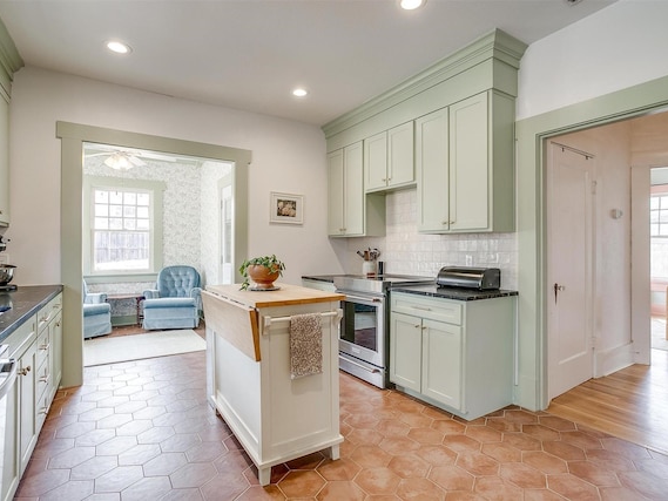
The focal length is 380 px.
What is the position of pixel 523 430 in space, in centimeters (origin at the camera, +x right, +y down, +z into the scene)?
(133, 126, 264)

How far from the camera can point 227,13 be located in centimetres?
256

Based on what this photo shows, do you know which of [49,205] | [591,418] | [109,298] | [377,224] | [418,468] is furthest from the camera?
[109,298]

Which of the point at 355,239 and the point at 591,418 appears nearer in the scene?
the point at 591,418

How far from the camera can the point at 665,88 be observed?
2.26 meters

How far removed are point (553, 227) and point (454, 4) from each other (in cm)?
185

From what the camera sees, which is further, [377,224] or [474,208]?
[377,224]

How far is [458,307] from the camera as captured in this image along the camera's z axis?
9.11ft

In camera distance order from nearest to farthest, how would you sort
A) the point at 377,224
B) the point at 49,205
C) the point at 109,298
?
the point at 49,205, the point at 377,224, the point at 109,298

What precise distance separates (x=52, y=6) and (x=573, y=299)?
4.58 metres

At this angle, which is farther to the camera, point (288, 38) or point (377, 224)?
point (377, 224)

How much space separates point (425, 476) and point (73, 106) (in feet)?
13.7

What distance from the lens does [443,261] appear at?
379 centimetres

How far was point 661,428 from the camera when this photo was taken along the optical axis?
2.63 metres

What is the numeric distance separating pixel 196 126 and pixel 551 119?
3.40m

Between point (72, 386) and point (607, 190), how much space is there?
17.9 feet

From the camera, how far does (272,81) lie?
3.59 m

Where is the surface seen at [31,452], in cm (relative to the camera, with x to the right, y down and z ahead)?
(-176, 118, 219)

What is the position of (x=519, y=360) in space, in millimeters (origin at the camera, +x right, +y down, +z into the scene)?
(1501, 892, 3034)

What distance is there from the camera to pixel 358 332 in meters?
3.71

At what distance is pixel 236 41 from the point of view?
2.91 m

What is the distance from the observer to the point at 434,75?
3.31 metres

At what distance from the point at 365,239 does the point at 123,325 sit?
4.30 m
